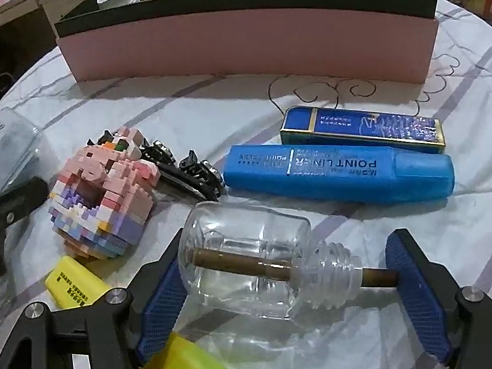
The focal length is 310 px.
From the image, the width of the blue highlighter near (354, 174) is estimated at 0.024 m.
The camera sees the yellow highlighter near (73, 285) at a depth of 0.094 m.
